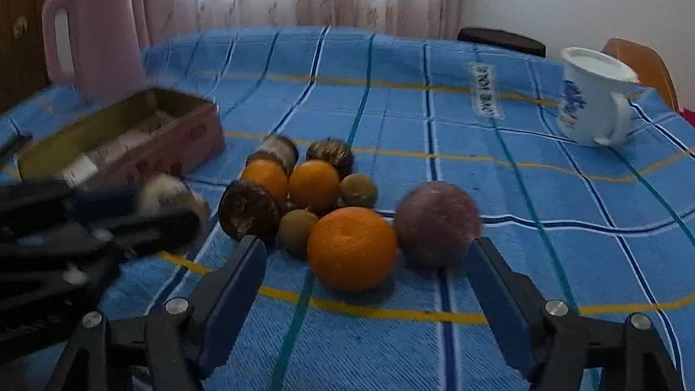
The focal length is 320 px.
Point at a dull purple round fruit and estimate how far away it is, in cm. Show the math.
Location: (438, 220)
Edges: (427, 182), (447, 265)
Span in pixels = √((447 − 427)² + (265 − 182)²) = 85 px
Physical span ≈ 4.7 cm
Depth = focal length × physical span / span in pixels = 320 × 4.7 / 85 = 17.7 cm
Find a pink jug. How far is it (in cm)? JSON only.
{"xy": [104, 50], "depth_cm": 38.6}
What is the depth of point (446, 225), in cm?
16.0
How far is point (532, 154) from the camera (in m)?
0.29
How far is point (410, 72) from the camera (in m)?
0.42
